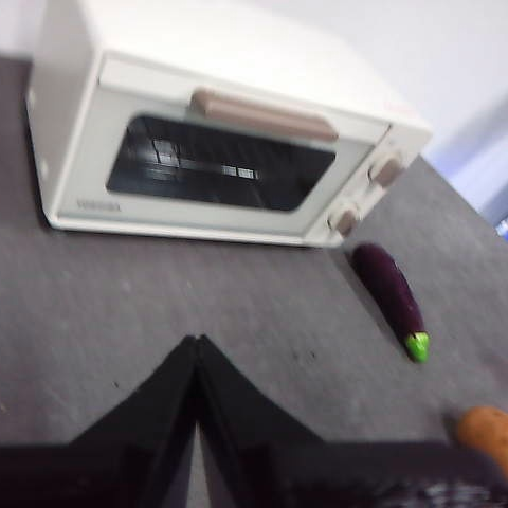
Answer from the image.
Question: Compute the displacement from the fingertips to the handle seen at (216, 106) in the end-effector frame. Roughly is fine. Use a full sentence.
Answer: I'd say 1 centimetre to the right, 5 centimetres up and 27 centimetres forward.

